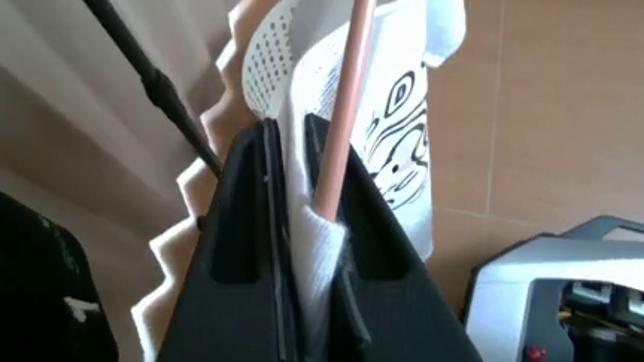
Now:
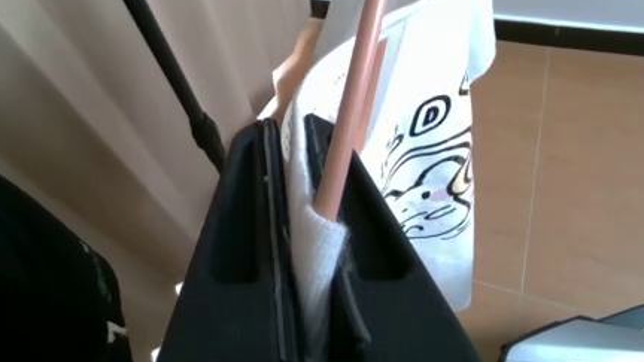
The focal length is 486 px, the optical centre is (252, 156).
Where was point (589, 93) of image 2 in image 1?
[546, 11]
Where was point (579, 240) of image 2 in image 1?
[539, 159]
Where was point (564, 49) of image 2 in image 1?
out of view
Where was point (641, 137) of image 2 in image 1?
[596, 53]
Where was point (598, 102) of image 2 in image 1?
[555, 20]
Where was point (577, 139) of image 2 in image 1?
[536, 59]
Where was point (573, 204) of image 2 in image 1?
[533, 125]
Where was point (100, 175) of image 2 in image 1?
[54, 141]
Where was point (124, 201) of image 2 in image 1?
[84, 166]
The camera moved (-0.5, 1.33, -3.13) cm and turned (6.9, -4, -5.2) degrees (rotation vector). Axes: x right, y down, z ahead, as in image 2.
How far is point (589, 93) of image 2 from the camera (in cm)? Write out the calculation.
In image 1: (546, 11)
Lens distortion: small
Without the rotation = (546, 11) rotated by (-6.9, 4, 5.2) degrees = (596, 97)
Parallax in x = 596 − 589 = 7 px, too small to triangulate
Depth ≈ 135.4 cm
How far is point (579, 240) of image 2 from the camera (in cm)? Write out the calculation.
In image 1: (539, 159)
Lens distortion: small
Without the rotation = (539, 159) rotated by (-6.9, 4, 5.2) degrees = (586, 249)
Parallax in y = 249 − 240 = 9 px, too small to triangulate
Depth ≈ 116.4 cm
